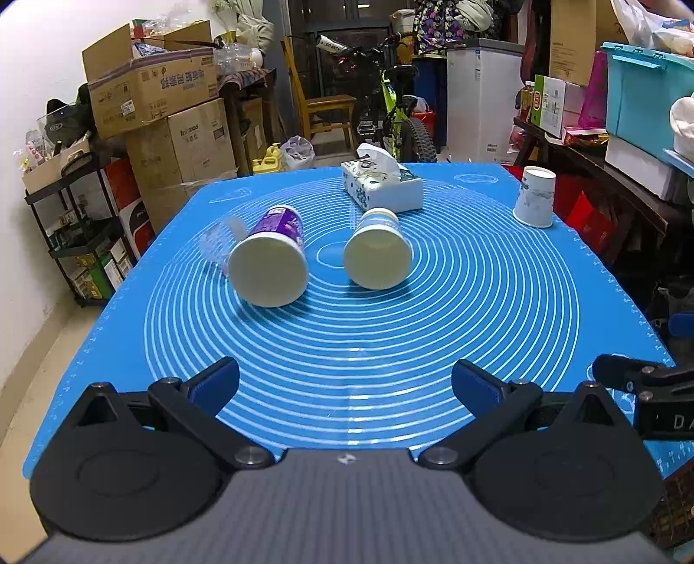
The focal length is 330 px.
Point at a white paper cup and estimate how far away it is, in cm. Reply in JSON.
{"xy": [377, 257], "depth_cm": 31.7}
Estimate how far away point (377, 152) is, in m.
0.444
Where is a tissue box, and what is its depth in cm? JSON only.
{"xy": [369, 187], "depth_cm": 43.5}
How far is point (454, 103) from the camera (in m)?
1.615
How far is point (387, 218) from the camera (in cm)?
34.2
